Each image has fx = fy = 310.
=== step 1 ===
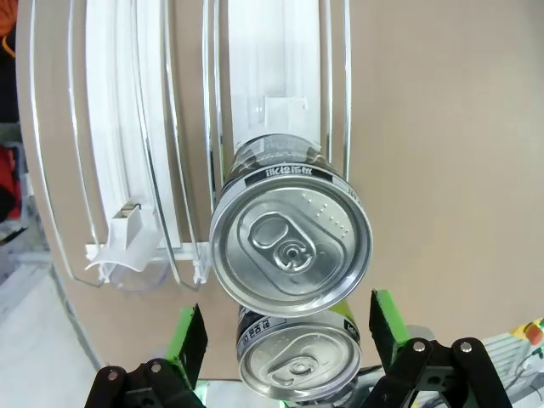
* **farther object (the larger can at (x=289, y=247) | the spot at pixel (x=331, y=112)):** the spot at pixel (x=331, y=112)
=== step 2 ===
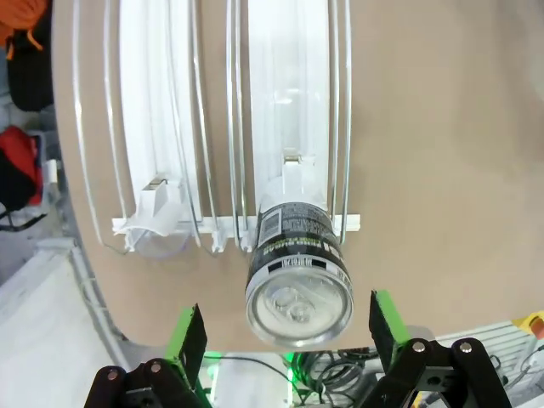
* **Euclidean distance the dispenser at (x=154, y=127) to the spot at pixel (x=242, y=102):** 8.3 cm
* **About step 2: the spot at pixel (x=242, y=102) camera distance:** 25.0 cm
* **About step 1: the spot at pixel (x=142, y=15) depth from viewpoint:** 18.8 cm
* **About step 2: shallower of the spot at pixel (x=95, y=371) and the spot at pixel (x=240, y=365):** the spot at pixel (x=240, y=365)
